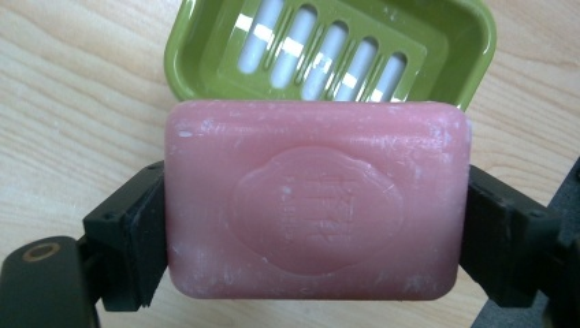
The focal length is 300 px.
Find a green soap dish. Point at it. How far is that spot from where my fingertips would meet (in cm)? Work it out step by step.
Where the fingertips would meet: at (313, 181), depth ~ 11.2 cm
Green soap dish: at (354, 51), depth ~ 14.4 cm
Forward = object depth - fingertip depth = 14.4 - 11.2 = 3.2 cm
Right of the fingertips ~ 2.3 cm
Down from the fingertips ~ -6.1 cm
Distance = sqrt(forward**2 + right**2 + down**2) = sqrt(3.2**2 + 2.3**2 + (-6.1)**2) = 7.3 cm
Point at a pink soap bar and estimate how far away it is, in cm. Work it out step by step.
Position in the image: (316, 187)
Edge pixels: (167, 200), (465, 200)
Size in pixels = 465 - 167 = 298 px
Real size ~ 7.0 cm
Depth = focal length * real size / size in pixels = 300 * 7.0 / 298 = 7.0 cm
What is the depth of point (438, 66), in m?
0.147
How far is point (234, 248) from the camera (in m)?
0.071
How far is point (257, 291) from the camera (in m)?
0.073
